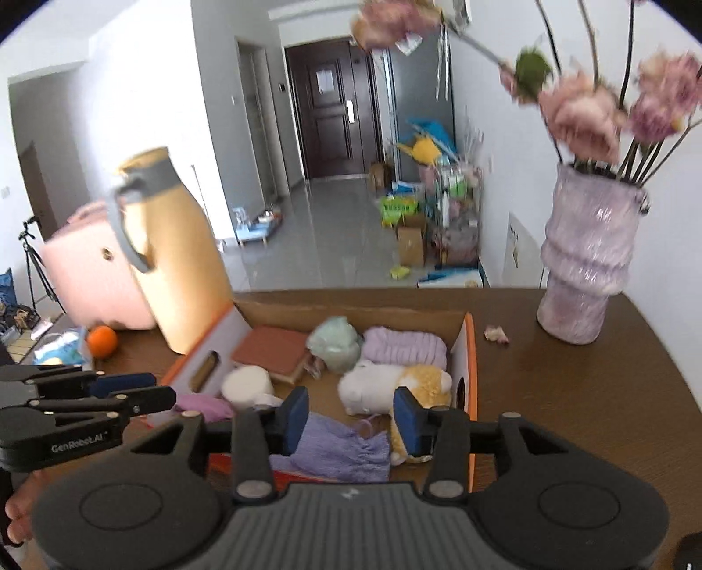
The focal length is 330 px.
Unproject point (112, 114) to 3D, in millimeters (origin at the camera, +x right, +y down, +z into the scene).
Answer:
(-2284, -1920, 2032)

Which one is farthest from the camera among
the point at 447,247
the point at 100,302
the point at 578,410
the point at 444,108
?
the point at 444,108

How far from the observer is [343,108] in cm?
385.2

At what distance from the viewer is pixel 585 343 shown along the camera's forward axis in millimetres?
387

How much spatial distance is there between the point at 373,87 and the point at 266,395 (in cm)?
456.3

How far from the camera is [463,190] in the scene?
169.1 cm

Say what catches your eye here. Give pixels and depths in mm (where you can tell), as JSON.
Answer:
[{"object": "cardboard box", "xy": [468, 364], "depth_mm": 312}, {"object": "white round sponge", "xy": [247, 384], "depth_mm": 370}, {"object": "lilac vase", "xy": [588, 259], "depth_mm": 316}, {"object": "brown tabletop", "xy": [592, 394], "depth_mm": 322}, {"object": "pale green puff", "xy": [335, 344], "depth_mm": 385}, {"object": "white-and-yellow plush toy", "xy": [386, 386]}]

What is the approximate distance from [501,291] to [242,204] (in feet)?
9.562

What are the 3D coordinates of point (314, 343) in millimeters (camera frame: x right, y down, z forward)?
(-45, 34, 392)

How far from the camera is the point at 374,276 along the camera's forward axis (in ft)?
6.963

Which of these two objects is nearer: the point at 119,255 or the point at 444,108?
the point at 119,255

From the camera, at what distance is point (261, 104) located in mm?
3277

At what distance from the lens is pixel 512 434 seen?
0.082 meters

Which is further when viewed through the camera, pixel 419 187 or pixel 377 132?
pixel 377 132

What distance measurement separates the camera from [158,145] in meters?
2.250

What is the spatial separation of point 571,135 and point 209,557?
0.281m

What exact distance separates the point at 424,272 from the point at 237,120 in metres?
2.335

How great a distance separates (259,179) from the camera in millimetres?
3267
